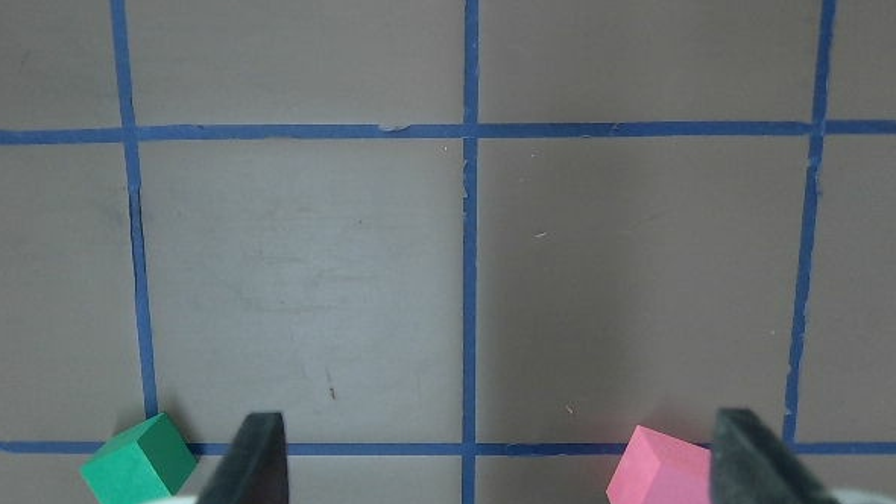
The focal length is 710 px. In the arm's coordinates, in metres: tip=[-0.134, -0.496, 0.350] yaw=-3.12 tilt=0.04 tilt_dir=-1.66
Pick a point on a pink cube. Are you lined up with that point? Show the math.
Pink cube: pixel (667, 495)
Spot straight below the gripper: (472, 226)
Gap right in the picture ≈ 0.126 m
Gap up in the picture ≈ -0.173 m
Picture right, in the arm's axes = (cos(yaw), sin(yaw)) = (cos(-3.12), sin(-3.12)) = (-1.000, -0.022)
Picture up, in the arm's axes = (-sin(yaw), cos(yaw)) = (0.022, -1.000)
Move = gap right · picture right + gap up · picture up = 0.126 · (-1.000, -0.022) + (-0.173) · (0.022, -1.000) = (-0.130, 0.170) m
Target = tip + move = (-0.134, -0.496) + (-0.130, 0.170) = (-0.264, -0.326) m
Distance to move = √((-0.130)² + 0.170²) = 0.214 m
Lined up (within 0.02 m)? 0.214 ≥ 0.02, so no
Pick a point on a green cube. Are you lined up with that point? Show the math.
Green cube: pixel (138, 463)
Spot straight below the gripper: (472, 226)
Gap right in the picture ≈ -0.227 m
Gap up in the picture ≈ -0.152 m
Picture right, in the arm's axes = (cos(yaw), sin(yaw)) = (cos(-3.12), sin(-3.12)) = (-1.000, -0.022)
Picture up, in the arm's axes = (-sin(yaw), cos(yaw)) = (0.022, -1.000)
Move = gap right · picture right + gap up · picture up = -0.227 · (-1.000, -0.022) + (-0.152) · (0.022, -1.000) = (0.224, 0.157) m
Target = tip + move = (-0.134, -0.496) + (0.224, 0.157) = (0.090, -0.339) m
Distance to move = √(0.224² + 0.157²) = 0.274 m
Lined up (within 0.02 m)? 0.274 ≥ 0.02, so no
